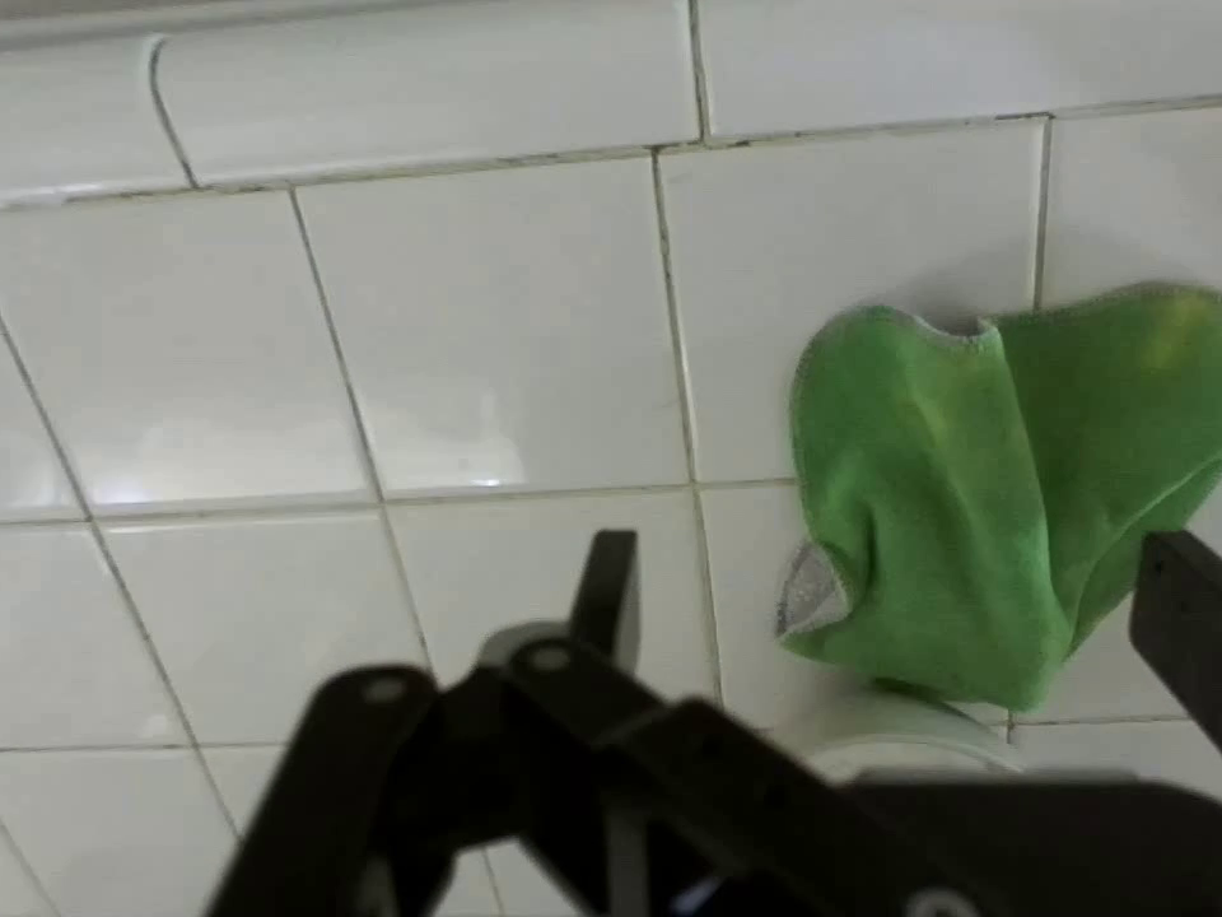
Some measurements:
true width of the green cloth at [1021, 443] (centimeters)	12.5
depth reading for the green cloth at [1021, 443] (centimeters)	27.3
